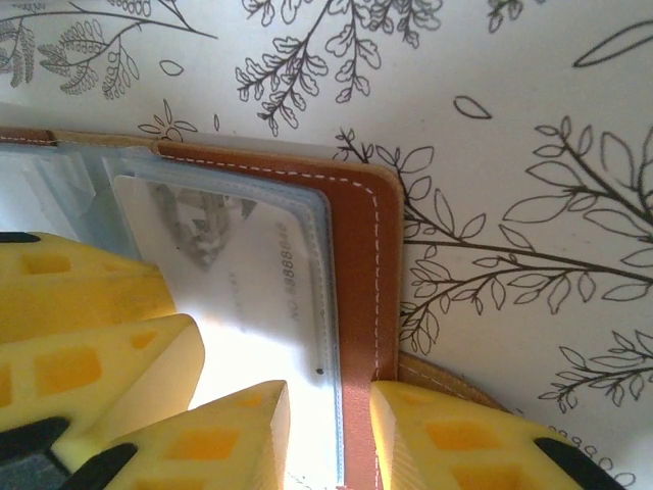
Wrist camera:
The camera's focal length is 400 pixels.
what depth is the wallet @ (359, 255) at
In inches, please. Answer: ~3.0 in
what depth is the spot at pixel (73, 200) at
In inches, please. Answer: ~4.7 in
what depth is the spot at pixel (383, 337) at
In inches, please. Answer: ~3.3 in
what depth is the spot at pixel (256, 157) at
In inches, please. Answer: ~3.1 in
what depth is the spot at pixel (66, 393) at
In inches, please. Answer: ~2.6 in
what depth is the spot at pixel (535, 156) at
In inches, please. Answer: ~2.2 in
